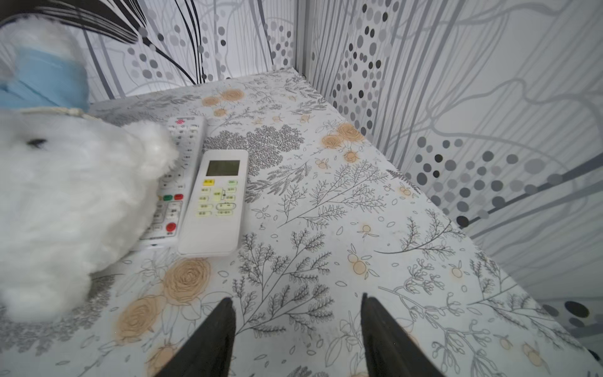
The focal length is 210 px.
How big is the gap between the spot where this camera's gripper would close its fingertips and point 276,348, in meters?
0.093

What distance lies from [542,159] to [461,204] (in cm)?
9.1

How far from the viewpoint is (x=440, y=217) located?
0.800 ft

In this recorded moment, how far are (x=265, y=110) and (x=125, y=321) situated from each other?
1.000 feet

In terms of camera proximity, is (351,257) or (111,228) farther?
(351,257)

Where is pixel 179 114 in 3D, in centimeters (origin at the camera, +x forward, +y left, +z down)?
(33.6, 18.9, -11.0)

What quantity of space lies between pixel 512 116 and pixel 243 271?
307 mm

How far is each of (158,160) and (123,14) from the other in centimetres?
32.2

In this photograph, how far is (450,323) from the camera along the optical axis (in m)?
0.178

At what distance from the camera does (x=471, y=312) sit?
0.602 feet

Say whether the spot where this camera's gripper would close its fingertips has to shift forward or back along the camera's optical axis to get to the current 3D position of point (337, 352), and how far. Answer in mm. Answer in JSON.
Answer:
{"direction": "forward", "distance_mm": 66}

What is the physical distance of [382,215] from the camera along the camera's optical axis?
24.1 centimetres

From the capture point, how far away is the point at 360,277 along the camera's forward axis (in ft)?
0.647

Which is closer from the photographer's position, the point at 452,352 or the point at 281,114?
the point at 452,352

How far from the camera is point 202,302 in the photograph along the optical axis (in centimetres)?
17.7

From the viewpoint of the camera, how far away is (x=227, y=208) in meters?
0.214

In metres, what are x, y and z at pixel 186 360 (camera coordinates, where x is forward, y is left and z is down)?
(0.061, 0.033, 0.046)

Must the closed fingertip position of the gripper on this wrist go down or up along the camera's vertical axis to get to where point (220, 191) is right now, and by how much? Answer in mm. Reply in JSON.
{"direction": "up", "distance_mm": 48}

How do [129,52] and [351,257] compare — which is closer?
[351,257]

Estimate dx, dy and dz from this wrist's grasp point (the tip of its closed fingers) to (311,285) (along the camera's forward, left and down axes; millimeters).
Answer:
(96, -11, 31)

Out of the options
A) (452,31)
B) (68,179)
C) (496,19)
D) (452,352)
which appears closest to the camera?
(68,179)

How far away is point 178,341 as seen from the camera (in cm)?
16.0

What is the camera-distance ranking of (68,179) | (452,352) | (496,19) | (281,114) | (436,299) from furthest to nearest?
(281,114) → (496,19) → (436,299) → (452,352) → (68,179)

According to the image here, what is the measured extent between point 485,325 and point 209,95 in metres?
0.459

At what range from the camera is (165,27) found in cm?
36.0

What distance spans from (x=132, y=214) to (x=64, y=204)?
1.36 inches

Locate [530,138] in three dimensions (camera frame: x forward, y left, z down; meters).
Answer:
(0.210, -0.232, -0.047)
